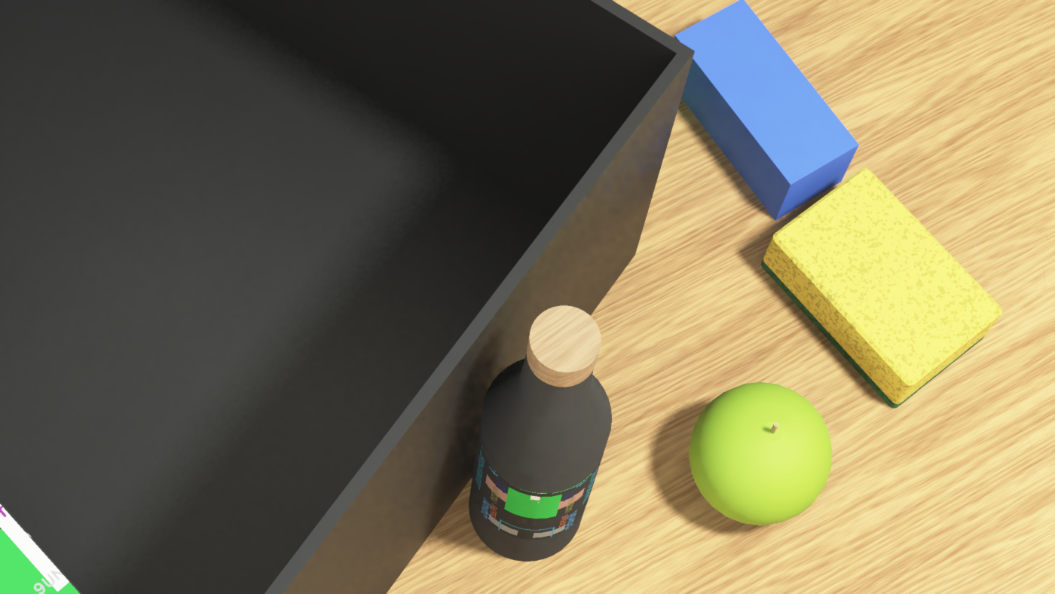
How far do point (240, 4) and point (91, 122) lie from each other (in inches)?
4.33

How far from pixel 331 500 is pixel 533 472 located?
170 millimetres

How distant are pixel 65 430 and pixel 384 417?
167 mm

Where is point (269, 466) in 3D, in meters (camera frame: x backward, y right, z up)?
(-1.010, -0.135, -0.089)

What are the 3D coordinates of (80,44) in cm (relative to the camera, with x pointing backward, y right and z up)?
(-110.2, -25.5, 14.4)

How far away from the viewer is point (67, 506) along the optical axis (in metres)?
0.99

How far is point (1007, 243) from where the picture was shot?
1.10 metres

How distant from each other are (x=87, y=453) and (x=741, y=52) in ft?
1.37

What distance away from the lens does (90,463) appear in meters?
1.00

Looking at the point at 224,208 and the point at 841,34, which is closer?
the point at 224,208

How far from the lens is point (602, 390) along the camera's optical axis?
2.903 feet

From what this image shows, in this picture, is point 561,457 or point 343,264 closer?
point 561,457

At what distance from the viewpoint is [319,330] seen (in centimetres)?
104.2

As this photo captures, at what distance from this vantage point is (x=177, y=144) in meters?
1.08

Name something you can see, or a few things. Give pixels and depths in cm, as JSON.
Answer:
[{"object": "sponge", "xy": [879, 287], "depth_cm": 103.8}]

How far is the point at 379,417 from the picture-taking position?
1.02m

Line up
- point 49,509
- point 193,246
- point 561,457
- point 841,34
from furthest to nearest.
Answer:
point 841,34, point 193,246, point 49,509, point 561,457

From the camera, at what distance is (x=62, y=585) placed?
888 mm
